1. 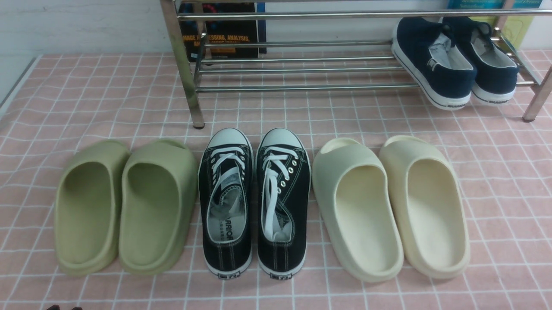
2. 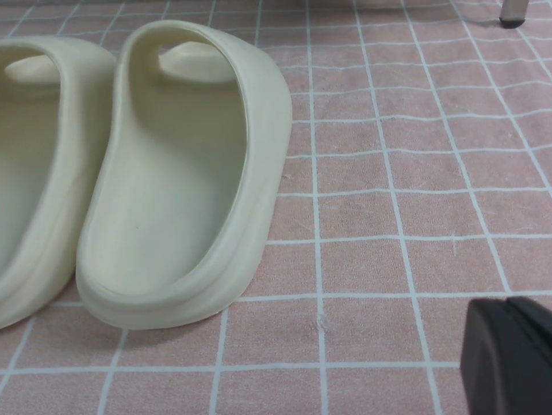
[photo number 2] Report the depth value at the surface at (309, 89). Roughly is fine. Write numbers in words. four hundred twenty-one millimetres
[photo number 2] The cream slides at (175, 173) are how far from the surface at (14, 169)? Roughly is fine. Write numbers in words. one hundred five millimetres
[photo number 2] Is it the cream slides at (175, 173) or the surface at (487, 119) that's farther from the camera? the surface at (487, 119)
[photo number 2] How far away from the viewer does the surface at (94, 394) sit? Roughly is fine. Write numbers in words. two hundred thirty-nine millimetres
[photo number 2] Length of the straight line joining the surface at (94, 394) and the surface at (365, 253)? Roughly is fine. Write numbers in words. one hundred fifty-four millimetres
